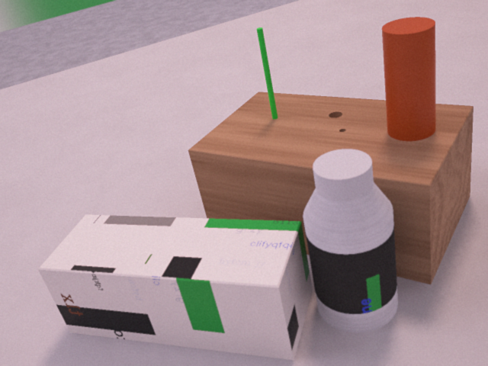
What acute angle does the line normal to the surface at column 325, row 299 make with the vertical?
90 deg
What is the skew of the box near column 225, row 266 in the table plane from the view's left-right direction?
17 deg
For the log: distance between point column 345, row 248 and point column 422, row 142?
0.098 m
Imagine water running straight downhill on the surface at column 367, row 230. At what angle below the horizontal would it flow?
62 deg
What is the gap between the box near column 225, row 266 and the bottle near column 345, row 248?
0.005 m
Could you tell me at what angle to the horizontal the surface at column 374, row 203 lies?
61 deg
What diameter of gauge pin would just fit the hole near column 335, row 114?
0.010 m
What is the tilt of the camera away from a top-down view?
59 deg
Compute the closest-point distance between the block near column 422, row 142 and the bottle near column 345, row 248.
0.006 m
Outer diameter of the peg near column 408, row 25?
0.030 m
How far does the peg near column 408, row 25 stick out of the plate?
0.068 m
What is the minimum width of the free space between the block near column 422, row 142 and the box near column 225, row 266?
0.031 m
